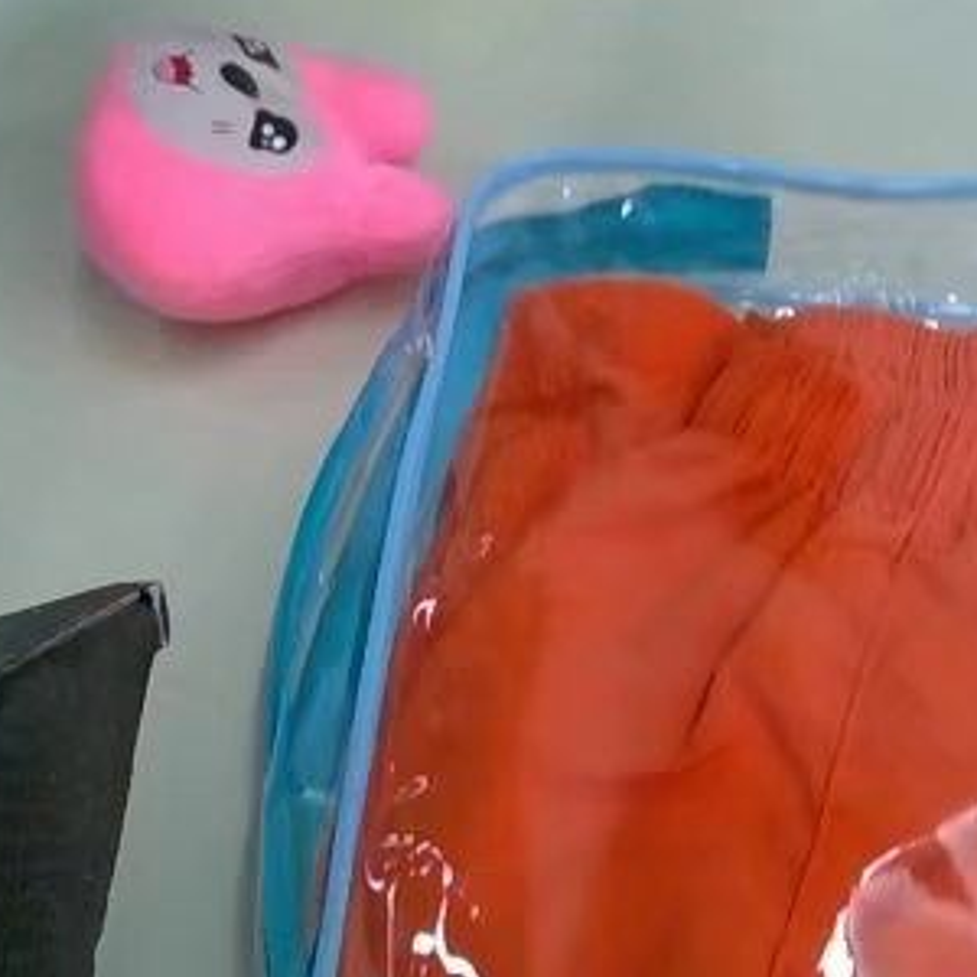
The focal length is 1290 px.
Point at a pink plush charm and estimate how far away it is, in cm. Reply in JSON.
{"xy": [245, 184], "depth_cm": 29.1}
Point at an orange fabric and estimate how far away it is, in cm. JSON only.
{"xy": [731, 789], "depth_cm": 20.5}
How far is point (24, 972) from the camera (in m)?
0.07
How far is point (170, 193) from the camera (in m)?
0.29
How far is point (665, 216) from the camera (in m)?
0.30
